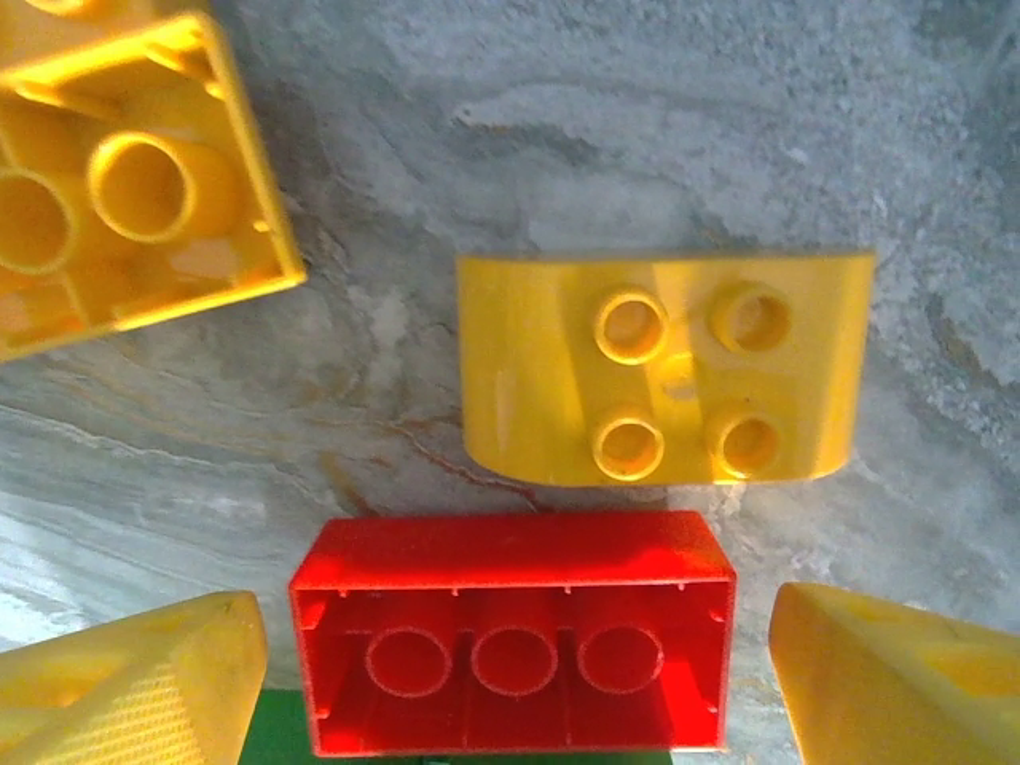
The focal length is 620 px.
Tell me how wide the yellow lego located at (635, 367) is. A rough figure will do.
~0.03 m
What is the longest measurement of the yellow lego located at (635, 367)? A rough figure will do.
~0.06 m
